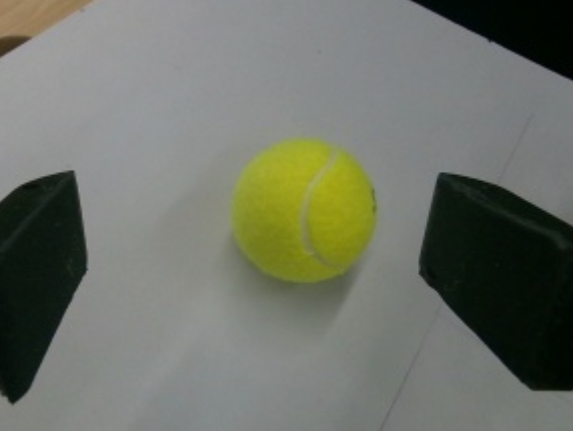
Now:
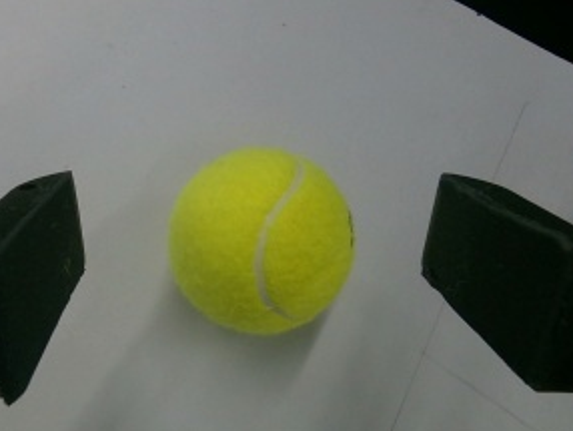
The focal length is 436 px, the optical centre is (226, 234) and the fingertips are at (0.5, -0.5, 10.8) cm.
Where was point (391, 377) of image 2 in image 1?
[410, 330]
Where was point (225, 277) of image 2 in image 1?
[277, 229]
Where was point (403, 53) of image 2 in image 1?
[422, 73]
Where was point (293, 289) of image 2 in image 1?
[329, 238]
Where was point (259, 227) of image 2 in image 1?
[303, 191]
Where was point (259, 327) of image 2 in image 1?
[302, 271]
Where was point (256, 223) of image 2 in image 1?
[301, 187]
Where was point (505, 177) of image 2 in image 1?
[511, 176]
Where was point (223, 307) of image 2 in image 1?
[275, 253]
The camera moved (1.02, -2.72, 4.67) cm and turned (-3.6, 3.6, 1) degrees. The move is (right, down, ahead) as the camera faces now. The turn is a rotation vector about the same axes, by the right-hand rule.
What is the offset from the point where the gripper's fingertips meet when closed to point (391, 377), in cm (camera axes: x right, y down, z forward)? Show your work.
Match in image 1: (410, 330)
Lens distortion: small
Without the rotation = (410, 330) rotated by (3.6, -3.6, -1) degrees = (378, 297)
Disparity in y = 297 - 377 = -80 px
Pixels from centre = 297 - 234 = 63 px
Depth = (focal length · move down - pixels from centre · move ahead) / disparity = (436 · (-2.72) - 63 · 4.67) / (-80) = (-1185.92 - 294.21) / (-80) = -1480.13 / (-80) = 18.5 cm
Right of the camera = (x - centre x) · depth / focal length = (391 - 226) · 18.5 / 436 = 7.0 cm
Down from the camera = (y - centre y) · depth / focal length = (377 - 234) · 18.5 / 436 = 6.1 cm
Offset = (right, down, depth) - fingertips = (7.0, 6.1, 18.5) - (0.5, -0.5, 10.8) = (6.5, 6.6, 7.7) cm
Between the fingers? no
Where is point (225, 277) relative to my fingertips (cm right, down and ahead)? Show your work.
Match in image 1: (277, 229)
Lens distortion: small
Without the rotation = (277, 229) rotated by (3.6, -3.6, -1) degrees = (249, 201)
Disparity in y = 201 - 277 = -76 px
Pixels from centre = 201 - 234 = -33 px
Depth = (focal length · move down - pixels from centre · move ahead) / disparity = (436 · (-2.72) - (-33) · 4.67) / (-76) = (-1185.92 - (-154.11)) / (-76) = -1031.81 / (-76) = 13.6 cm
Right of the camera = (x - centre x) · depth / focal length = (225 - 226) · 13.6 / 436 = 0.0 cm
Down from the camera = (y - centre y) · depth / focal length = (277 - 234) · 13.6 / 436 = 1.3 cm
Offset = (right, down, depth) - fingertips = (0.0, 1.3, 13.6) - (0.5, -0.5, 10.8) = (-0.5, 1.8, 2.8) cm
Between the fingers? no
